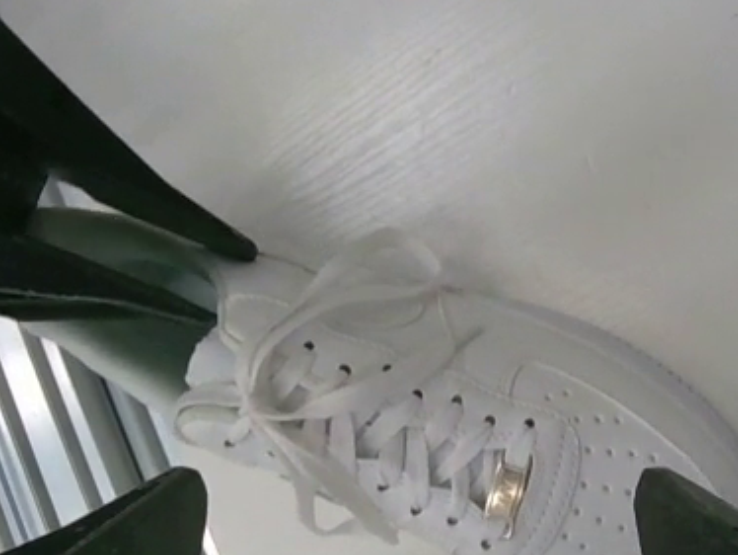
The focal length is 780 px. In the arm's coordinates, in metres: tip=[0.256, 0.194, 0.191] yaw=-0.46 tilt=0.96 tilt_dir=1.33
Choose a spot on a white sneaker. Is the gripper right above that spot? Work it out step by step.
White sneaker: at (480, 425)
Spot straight below the gripper: (516, 463)
Error right in the image ≈ -0.012 m
Error up in the image ≈ 0.012 m
Image right, in the arm's axes = (cos(yaw), sin(yaw)) = (cos(-0.46), sin(-0.46)) = (0.896, -0.444)
Image up, in the arm's axes = (-sin(yaw), cos(yaw)) = (0.444, 0.896)
Move = error right × image right + error up × image up = -0.012 × (0.896, -0.444) + 0.012 × (0.444, 0.896) = (-0.005, 0.016) m
Goal = tip + move = (0.256, 0.194) + (-0.005, 0.016) = (0.251, 0.210) m
Distance to move = √((-0.005)² + 0.016²) = 0.017 m
Lined up (within 0.02 m)? 0.017 < 0.02, so yes
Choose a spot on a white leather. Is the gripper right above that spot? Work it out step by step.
White leather: at (610, 415)
Spot straight below the gripper: (516, 463)
Error right in the image ≈ 0.029 m
Error up in the image ≈ 0.016 m
Image right, in the arm's axes = (cos(yaw), sin(yaw)) = (cos(-0.46), sin(-0.46)) = (0.896, -0.444)
Image up, in the arm's axes = (-sin(yaw), cos(yaw)) = (0.444, 0.896)
Move = error right × image right + error up × image up = 0.029 × (0.896, -0.444) + 0.016 × (0.444, 0.896) = (0.033, 0.001) m
Goal = tip + move = (0.256, 0.194) + (0.033, 0.001) = (0.289, 0.195) m
Distance to move = √(0.033² + 0.001²) = 0.033 m
Lined up (within 0.02 m)? 0.033 ≥ 0.02, so no
